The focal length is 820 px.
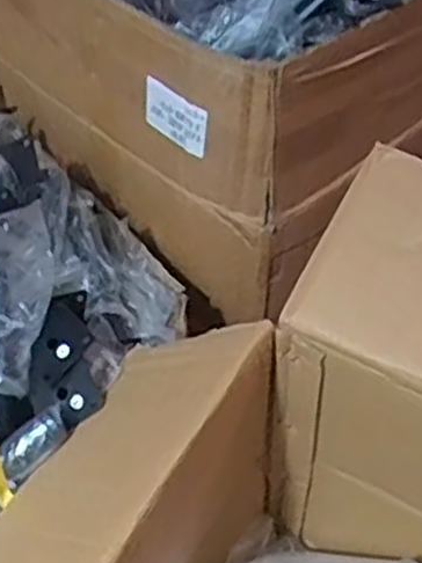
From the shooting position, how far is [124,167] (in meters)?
0.79

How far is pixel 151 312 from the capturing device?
715 millimetres

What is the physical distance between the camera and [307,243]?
763 mm

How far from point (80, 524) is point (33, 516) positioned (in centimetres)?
6.3

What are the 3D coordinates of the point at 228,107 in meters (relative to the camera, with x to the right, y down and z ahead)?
(0.014, -0.138, 0.651)

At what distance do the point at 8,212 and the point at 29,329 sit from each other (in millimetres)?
101

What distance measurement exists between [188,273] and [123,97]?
0.608ft

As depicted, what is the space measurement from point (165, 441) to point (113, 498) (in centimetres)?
4.5

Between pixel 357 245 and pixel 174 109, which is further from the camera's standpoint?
pixel 174 109

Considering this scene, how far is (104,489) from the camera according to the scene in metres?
0.51

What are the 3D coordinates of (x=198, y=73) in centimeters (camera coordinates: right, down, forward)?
(-1.0, -16.3, 64.6)

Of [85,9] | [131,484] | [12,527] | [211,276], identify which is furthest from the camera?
[211,276]

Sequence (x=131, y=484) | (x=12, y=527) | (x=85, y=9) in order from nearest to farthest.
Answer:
(x=131, y=484)
(x=12, y=527)
(x=85, y=9)

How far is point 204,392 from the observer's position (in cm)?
52.3

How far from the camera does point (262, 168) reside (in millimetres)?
677

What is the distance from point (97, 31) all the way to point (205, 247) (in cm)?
21.5

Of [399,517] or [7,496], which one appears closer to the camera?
[7,496]

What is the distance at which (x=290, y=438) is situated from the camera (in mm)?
661

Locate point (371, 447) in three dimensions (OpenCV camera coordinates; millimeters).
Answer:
(121, 126, 622)

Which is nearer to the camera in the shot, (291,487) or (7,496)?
(7,496)

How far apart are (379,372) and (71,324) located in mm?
241

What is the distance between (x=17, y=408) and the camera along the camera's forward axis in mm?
619

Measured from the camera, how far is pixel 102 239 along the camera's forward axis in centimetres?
75.5
